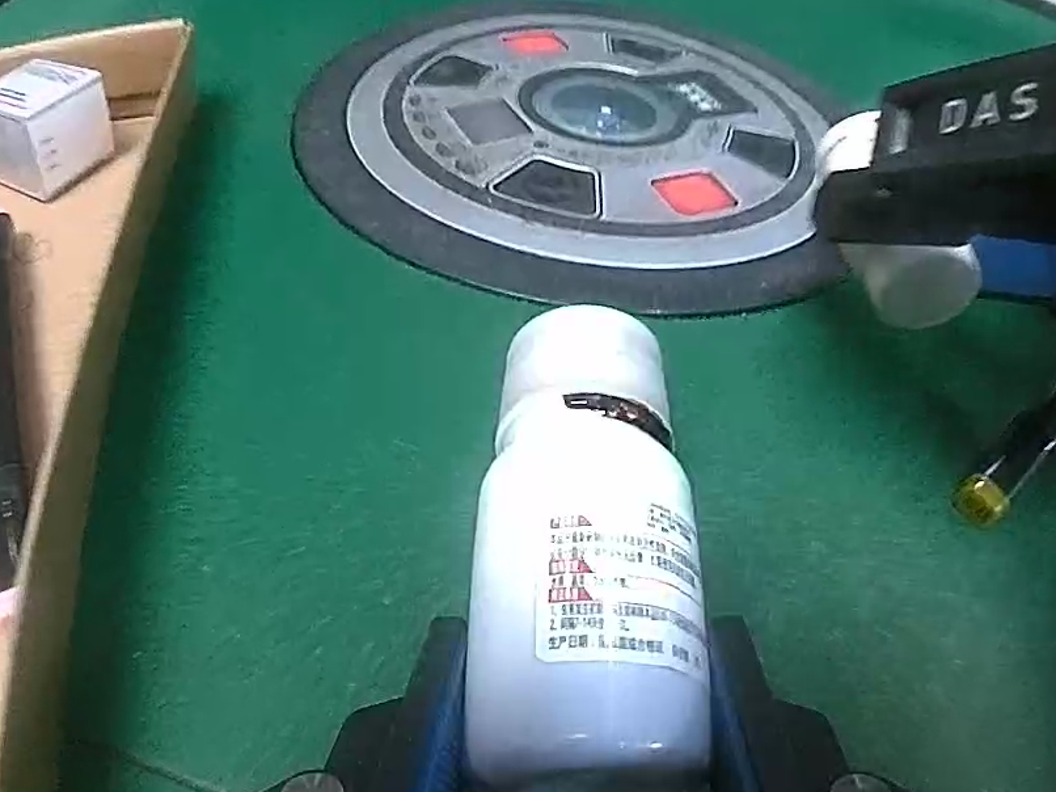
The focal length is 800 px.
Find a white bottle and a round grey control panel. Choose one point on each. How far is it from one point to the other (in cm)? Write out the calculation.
White bottle: at (586, 599), depth: about 10.1 cm
Round grey control panel: at (596, 155), depth: about 25.8 cm
Difference across the image: about 11.6 cm
Depth difference = 25.8 - 10.1 = 15.7 cm
Straight-line distance = sqrt(difference across the image^2 + depth difference^2) = sqrt(11.6^2 + 15.7^2) = 19.5 cm
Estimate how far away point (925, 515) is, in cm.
18.1
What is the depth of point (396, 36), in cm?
30.6
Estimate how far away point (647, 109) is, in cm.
28.4
